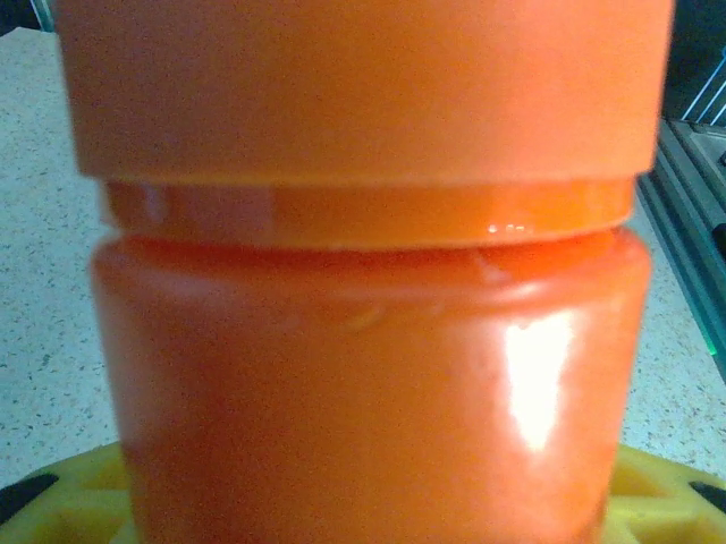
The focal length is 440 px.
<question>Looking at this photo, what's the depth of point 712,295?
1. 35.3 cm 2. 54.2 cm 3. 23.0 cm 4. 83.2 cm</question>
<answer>1</answer>
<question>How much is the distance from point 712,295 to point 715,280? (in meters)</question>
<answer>0.019 m</answer>
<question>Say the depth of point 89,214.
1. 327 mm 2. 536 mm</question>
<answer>1</answer>
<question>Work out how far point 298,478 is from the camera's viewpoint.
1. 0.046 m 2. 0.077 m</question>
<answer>1</answer>
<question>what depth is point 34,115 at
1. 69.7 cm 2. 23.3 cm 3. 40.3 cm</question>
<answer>3</answer>
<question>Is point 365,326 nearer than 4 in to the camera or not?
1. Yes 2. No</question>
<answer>1</answer>
